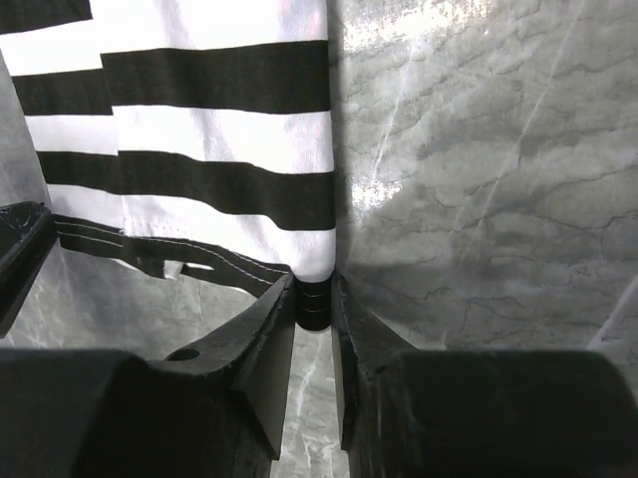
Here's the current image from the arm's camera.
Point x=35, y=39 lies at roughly 18.4 cm from the camera.
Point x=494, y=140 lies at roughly 10.5 cm from the camera.
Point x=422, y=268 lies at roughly 13.1 cm from the camera.
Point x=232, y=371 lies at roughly 6.6 cm from the camera.
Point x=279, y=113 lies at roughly 12.3 cm from the camera.
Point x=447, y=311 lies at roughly 13.2 cm from the camera.
